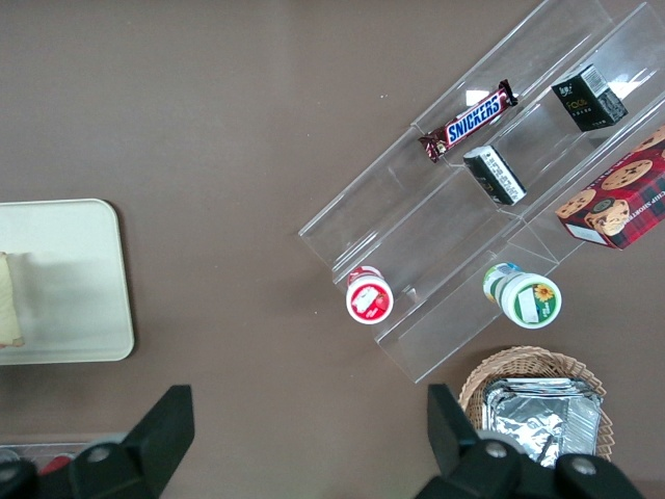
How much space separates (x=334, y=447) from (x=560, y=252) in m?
0.46

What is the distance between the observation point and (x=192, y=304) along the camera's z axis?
25.52 inches

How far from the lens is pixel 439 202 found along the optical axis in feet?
2.02

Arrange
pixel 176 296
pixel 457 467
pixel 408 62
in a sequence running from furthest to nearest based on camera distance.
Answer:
1. pixel 176 296
2. pixel 408 62
3. pixel 457 467

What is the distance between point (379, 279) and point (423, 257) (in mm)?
202

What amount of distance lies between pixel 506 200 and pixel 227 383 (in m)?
0.50

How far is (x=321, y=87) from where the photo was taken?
59.1 centimetres

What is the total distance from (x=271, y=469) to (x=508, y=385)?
0.41 metres

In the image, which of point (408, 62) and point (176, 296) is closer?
point (408, 62)

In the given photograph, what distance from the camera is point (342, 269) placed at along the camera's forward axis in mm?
621

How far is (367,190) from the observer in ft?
2.01

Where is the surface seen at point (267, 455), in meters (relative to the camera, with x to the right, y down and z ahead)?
(-0.118, 0.347, 0.687)

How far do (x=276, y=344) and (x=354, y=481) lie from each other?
27.0 centimetres

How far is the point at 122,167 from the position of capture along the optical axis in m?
0.61

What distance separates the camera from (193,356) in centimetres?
66.2

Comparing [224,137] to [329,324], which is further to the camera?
[329,324]

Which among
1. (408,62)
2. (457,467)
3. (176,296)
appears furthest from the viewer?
(176,296)

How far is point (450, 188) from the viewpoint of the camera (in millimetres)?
614

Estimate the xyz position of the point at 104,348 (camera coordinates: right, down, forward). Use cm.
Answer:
(-37.3, 16.3, 66.1)

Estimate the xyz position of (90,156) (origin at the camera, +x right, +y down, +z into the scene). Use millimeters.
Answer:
(-366, -133, 613)

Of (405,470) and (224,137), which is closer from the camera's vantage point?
(224,137)

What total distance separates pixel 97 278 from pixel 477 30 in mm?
669

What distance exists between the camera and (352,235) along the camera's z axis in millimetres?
626
